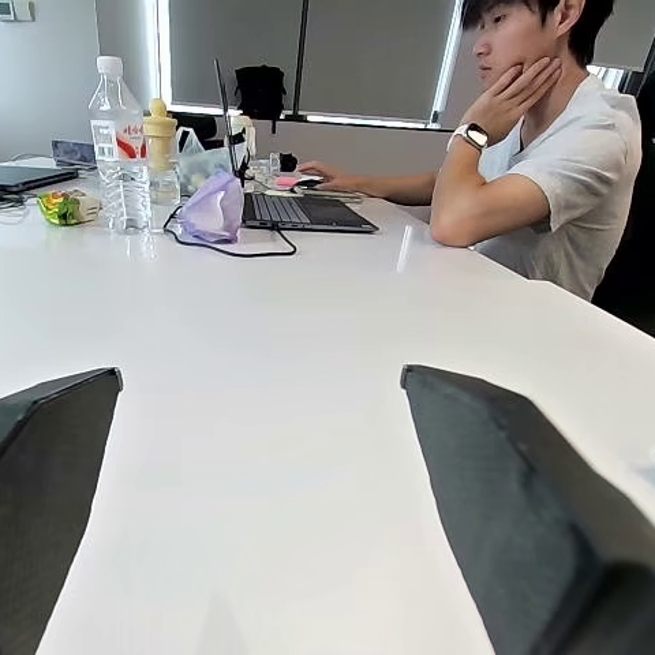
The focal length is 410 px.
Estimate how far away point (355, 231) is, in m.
0.74
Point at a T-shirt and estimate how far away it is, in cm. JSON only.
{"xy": [586, 160], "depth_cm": 60.8}
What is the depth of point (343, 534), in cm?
19.1
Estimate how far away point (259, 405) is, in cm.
27.2
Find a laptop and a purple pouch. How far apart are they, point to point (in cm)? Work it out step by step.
Laptop: pixel (266, 212), depth ~ 78.4 cm
Purple pouch: pixel (209, 217), depth ~ 59.2 cm
Difference across the image ~ 10.9 cm
Depth difference = 78.4 - 59.2 = 19.2 cm
Distance = sqrt(difference across the image**2 + depth difference**2) = sqrt(10.9**2 + 19.2**2) = 22.1 cm
